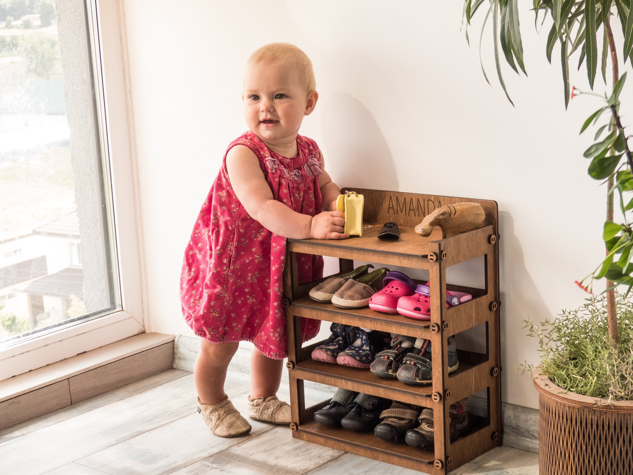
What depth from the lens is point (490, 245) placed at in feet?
5.18

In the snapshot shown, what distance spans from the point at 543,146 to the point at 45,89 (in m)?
1.46

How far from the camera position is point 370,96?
1.77 m

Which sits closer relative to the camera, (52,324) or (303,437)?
(303,437)

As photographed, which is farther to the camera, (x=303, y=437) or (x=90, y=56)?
(x=90, y=56)

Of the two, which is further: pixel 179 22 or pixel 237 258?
pixel 179 22

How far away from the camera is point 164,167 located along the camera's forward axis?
2.24m

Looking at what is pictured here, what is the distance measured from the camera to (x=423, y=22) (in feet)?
5.38

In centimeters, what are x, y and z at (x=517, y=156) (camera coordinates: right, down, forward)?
(45, -18, 157)

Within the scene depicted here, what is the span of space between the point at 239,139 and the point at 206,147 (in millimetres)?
458

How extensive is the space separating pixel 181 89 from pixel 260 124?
588 mm

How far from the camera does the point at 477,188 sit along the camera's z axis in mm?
1638

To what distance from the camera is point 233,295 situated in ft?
5.69

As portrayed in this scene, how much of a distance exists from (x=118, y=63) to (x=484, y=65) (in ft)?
4.04

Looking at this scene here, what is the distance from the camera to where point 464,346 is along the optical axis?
1716mm

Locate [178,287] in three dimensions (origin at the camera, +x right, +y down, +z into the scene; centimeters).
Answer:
(-46, 17, 231)

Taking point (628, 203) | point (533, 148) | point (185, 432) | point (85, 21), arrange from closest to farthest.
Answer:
point (628, 203) → point (533, 148) → point (185, 432) → point (85, 21)

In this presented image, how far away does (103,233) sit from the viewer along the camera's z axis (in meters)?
2.28

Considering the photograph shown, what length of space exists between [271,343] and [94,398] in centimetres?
73

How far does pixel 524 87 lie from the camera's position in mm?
1530

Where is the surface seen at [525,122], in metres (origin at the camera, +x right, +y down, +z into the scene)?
(0.47, -0.26, 1.54)

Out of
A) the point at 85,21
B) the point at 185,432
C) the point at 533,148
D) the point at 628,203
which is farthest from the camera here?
the point at 85,21

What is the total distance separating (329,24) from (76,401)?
132cm
